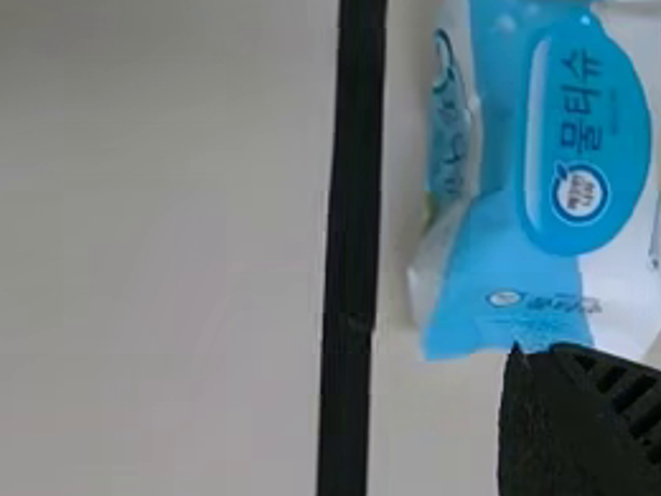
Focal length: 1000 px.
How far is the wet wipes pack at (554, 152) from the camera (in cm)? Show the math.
Actual size ~ 7.6 cm
Opposite edges: (432, 146), (655, 158)
Size in pixels = sqrt((655 - 432)**2 + (158 - 146)**2) = 223 px
Distance = focal length * actual size / size in pixels = 1000 * 7.6 / 223 = 34.1 cm
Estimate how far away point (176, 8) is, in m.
0.374
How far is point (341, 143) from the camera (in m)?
0.374
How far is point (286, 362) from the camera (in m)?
0.357
